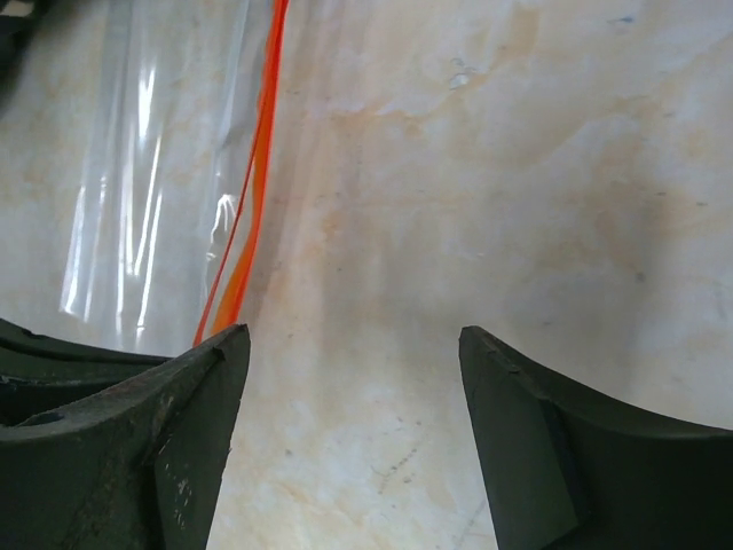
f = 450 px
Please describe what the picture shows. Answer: The picture shows a clear, shiny plastic item with an orange strip along its edge, lying on a pale marbled surface, with two dark gripper fingers in the foreground.
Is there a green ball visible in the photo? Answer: No, there is not.
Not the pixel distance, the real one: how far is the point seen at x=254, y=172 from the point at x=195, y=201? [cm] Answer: ~5.7 centimetres
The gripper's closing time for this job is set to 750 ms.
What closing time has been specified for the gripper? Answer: The specified closing time is 750 ms.
